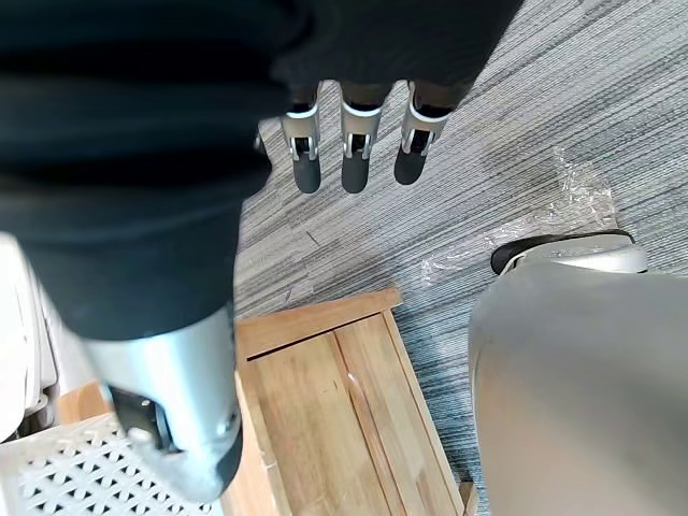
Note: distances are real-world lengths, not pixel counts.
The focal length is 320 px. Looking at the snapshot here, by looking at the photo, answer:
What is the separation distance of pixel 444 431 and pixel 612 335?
1.914 ft

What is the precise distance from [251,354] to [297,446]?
0.342 feet

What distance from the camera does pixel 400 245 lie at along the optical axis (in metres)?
0.691

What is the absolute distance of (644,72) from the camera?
48.4cm

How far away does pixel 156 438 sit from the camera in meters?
0.073

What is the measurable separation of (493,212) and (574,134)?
0.552 feet

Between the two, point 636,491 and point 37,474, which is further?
point 37,474

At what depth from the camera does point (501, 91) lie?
0.583 metres

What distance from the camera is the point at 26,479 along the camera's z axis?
0.665ft

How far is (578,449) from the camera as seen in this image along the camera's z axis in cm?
15.1

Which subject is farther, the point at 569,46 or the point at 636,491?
the point at 569,46

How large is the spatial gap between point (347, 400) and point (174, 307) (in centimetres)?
39.3

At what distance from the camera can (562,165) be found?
1.784 feet

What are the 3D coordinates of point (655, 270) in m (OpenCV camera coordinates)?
(0.490, 0.000, 0.492)

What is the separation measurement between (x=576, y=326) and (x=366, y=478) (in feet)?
1.026

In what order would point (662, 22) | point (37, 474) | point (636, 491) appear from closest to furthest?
1. point (636, 491)
2. point (37, 474)
3. point (662, 22)

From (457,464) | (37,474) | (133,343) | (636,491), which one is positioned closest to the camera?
(133,343)

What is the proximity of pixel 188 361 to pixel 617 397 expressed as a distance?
7.36 inches

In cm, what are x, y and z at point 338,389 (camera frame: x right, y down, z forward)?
(0.3, 15.0, 40.9)

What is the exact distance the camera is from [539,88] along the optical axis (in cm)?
55.4

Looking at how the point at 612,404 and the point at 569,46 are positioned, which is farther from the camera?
the point at 569,46

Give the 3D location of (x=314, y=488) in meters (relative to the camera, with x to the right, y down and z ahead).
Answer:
(-0.021, 0.215, 0.320)

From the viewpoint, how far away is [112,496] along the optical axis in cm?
23.9
